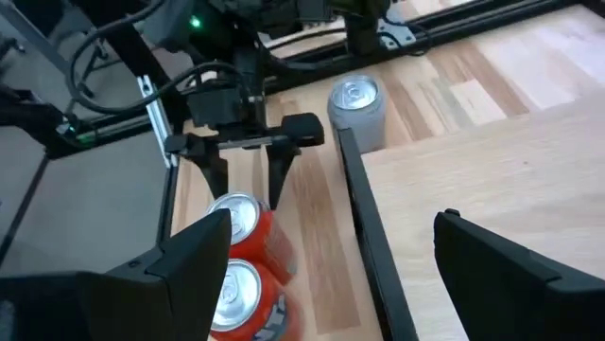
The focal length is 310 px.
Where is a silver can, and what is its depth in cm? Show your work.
Location: (357, 112)
Edges: (328, 113), (385, 113)
Size in pixels = 385 − 328 = 57 px
Real size ≈ 6.1 cm
Distance = focal length × real size ÷ size in pixels = 310 × 6.1 ÷ 57 = 33.2 cm
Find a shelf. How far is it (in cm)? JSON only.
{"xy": [492, 208], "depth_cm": 20.6}
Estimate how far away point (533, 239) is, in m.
0.19
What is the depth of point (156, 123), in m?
0.51
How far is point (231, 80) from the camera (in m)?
0.30
